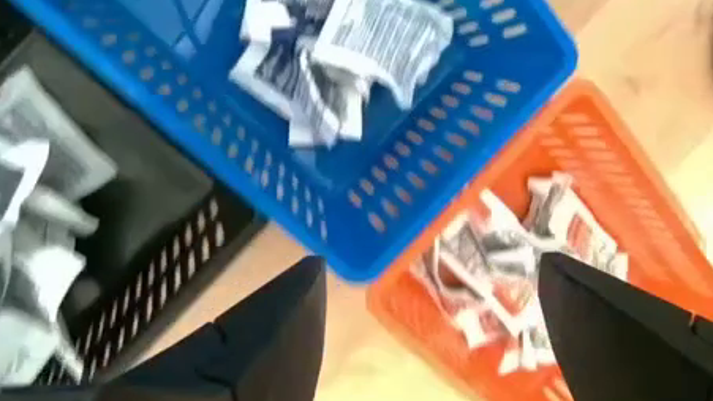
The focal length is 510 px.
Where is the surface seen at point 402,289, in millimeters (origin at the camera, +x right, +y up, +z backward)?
(20, -39, -226)

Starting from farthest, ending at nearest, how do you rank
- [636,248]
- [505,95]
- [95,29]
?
[636,248] → [505,95] → [95,29]

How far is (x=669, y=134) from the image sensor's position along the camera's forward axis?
25.4 centimetres

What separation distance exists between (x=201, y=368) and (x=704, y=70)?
0.283 metres

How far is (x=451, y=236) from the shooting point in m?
0.224

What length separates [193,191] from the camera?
21.0 cm

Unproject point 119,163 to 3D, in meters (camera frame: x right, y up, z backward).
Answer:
(-0.092, 0.015, -0.203)

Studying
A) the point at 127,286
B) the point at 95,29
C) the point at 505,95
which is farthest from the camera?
the point at 127,286

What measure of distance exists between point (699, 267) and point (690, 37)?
115mm

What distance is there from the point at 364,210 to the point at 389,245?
0.029m

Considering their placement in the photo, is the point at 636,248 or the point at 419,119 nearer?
the point at 419,119

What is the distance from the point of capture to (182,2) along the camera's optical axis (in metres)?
0.192

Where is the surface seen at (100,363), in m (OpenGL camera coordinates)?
(-0.085, -0.055, -0.177)

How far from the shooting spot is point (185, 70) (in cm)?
19.5

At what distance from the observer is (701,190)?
26.6cm

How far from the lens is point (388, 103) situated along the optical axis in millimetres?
216

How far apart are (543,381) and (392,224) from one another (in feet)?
0.447

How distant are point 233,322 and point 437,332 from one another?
152mm

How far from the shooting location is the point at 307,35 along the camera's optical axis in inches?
7.71

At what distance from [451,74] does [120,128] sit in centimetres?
13.5

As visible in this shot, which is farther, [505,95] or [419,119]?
[419,119]

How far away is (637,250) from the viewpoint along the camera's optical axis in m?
0.245

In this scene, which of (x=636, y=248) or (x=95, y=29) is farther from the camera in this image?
(x=636, y=248)
